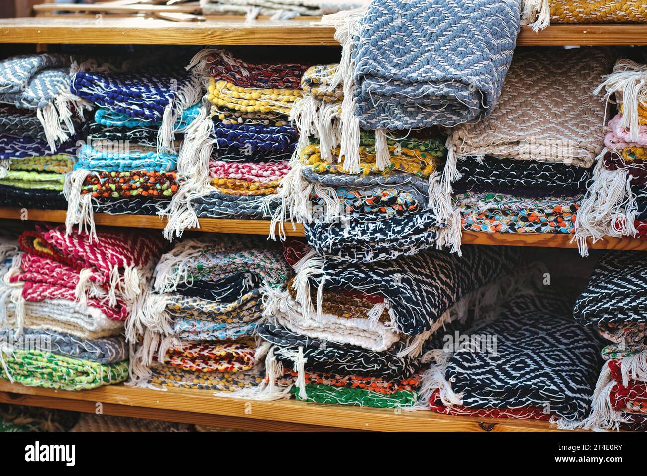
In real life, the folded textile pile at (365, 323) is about 0.67 m long.
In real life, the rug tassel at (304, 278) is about 0.14 m long.
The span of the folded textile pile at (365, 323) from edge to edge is 0.43 m.
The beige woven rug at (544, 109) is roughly 0.28 m across.
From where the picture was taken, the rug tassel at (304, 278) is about 2.32 m away.
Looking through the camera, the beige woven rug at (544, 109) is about 2.23 m away.
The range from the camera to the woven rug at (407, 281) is 2.29 m.
